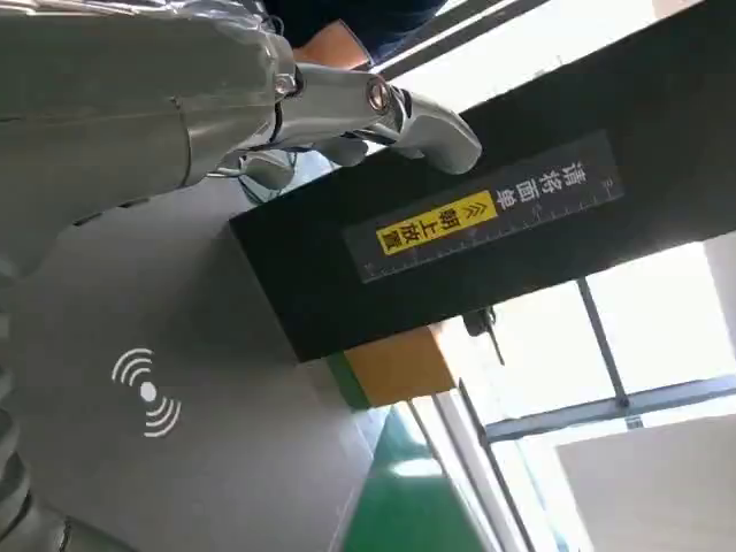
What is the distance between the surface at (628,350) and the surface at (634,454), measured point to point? 0.46 metres.
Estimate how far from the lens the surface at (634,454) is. 2.16 metres.
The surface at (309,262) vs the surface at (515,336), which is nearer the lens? The surface at (309,262).
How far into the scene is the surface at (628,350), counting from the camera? 2.25 metres.
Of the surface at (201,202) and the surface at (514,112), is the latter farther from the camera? No.
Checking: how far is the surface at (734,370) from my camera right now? 2.08 metres.
